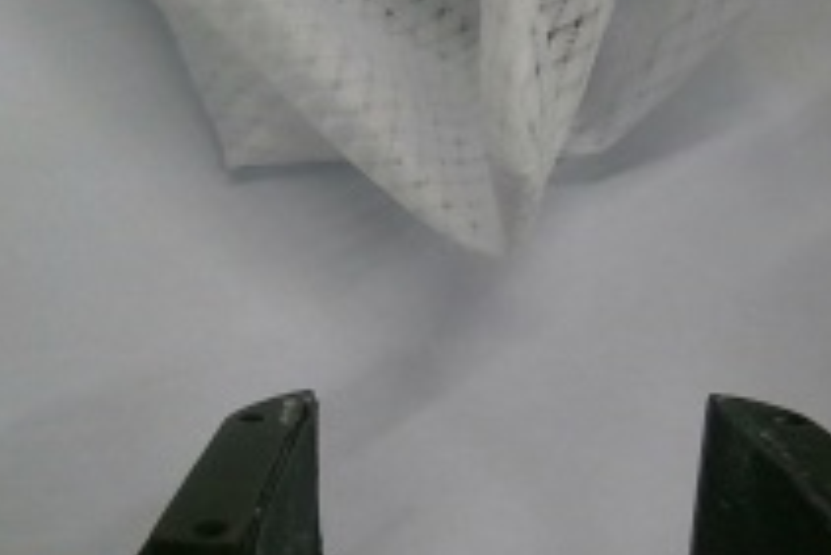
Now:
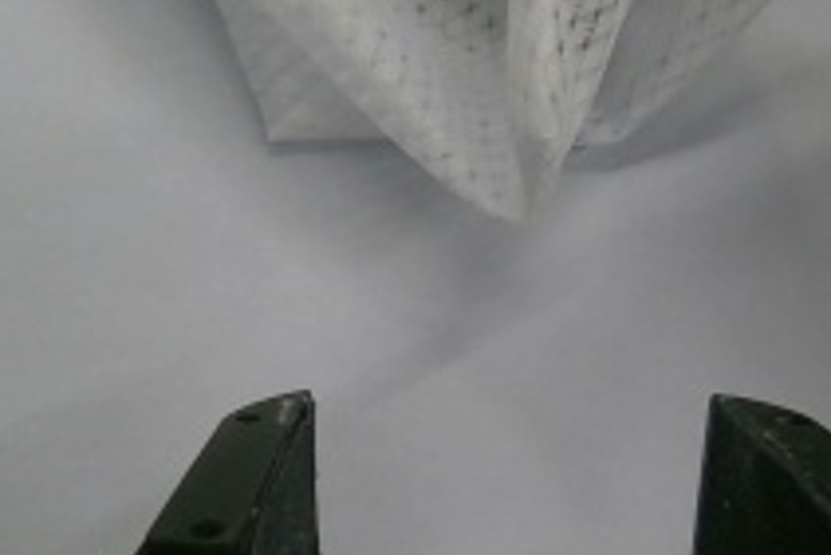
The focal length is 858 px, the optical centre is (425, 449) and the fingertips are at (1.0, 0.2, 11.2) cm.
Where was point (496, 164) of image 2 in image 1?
[472, 189]
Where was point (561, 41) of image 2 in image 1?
[538, 60]
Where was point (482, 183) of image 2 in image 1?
[457, 211]
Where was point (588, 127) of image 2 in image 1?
[571, 138]
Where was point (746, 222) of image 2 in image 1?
[740, 228]
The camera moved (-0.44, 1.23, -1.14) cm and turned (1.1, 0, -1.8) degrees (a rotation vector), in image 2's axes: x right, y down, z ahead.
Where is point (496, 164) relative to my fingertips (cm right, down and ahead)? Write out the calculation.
Match in image 1: (472, 189)
Lens distortion: small
With the camera's turn undone = (472, 189) rotated by (-1.1, 0, 1.8) degrees = (480, 208)
Disparity in y = 208 - 164 = 44 px
Pixels from centre = 208 - 449 = -241 px
Depth = (focal length * move down - pixels from centre * move ahead) / disparity = (858 * 1.23 - (-241) * (-1.14)) / 44 = (1055.34 - 274.74) / 44 = 780.6 / 44 = 17.7 cm
Right of the camera = (x - centre x) * depth / focal length = (496 - 425) * 17.7 / 858 = 1.5 cm
Down from the camera = (y - centre y) * depth / focal length = (164 - 449) * 17.7 / 858 = -5.9 cm
Offset = (right, down, depth) - fingertips = (1.5, -5.9, 17.7) - (1.0, 0.2, 11.2) = (0.5, -6.1, 6.5) cm
Is that point where the fingertips would close? no
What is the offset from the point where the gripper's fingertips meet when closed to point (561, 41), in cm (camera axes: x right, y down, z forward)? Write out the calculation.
Match in image 1: (538, 60)
Lens distortion: small
With the camera's turn undone = (538, 60) rotated by (-1.1, 0, 1.8) degrees = (549, 83)
Disparity in y = 83 - 41 = 42 px
Pixels from centre = 83 - 449 = -366 px
Depth = (focal length * move down - pixels from centre * move ahead) / disparity = (858 * 1.23 - (-366) * (-1.14)) / 42 = (1055.34 - 417.24) / 42 = 638.1 / 42 = 15.2 cm
Right of the camera = (x - centre x) * depth / focal length = (561 - 425) * 15.2 / 858 = 2.4 cm
Down from the camera = (y - centre y) * depth / focal length = (41 - 449) * 15.2 / 858 = -7.2 cm
Offset = (right, down, depth) - fingertips = (2.4, -7.2, 15.2) - (1.0, 0.2, 11.2) = (1.4, -7.4, 4.0) cm
Is that point where the fingertips would close? no
